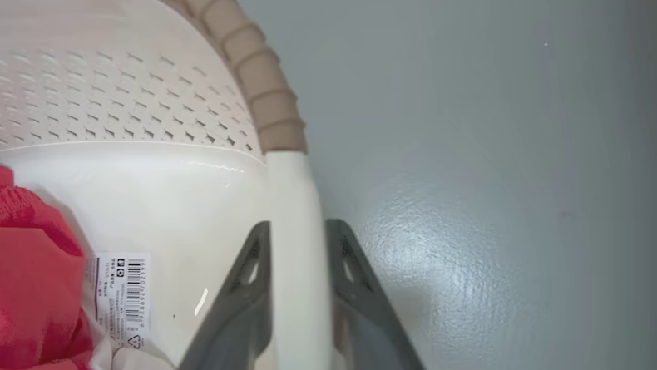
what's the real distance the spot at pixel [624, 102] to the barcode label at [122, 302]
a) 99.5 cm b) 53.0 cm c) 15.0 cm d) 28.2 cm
d
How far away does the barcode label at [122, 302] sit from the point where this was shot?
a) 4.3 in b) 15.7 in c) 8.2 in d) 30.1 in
c
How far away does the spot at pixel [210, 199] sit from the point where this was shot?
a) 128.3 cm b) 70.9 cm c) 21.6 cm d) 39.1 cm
c
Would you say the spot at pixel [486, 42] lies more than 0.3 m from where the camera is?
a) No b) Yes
a
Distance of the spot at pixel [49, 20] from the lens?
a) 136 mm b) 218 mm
a
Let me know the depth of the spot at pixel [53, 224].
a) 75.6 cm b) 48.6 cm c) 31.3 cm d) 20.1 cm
d
